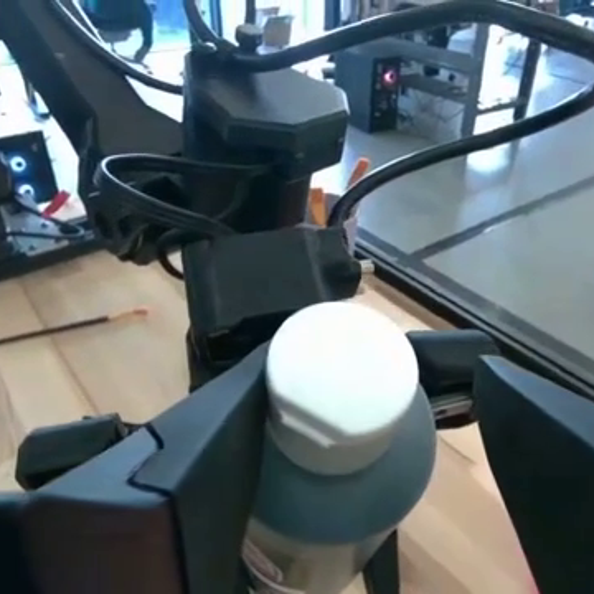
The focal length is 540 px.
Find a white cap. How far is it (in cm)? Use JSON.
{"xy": [340, 363], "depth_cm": 9.4}
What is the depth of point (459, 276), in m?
2.233
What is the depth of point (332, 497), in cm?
10.4
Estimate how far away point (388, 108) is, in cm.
367.6
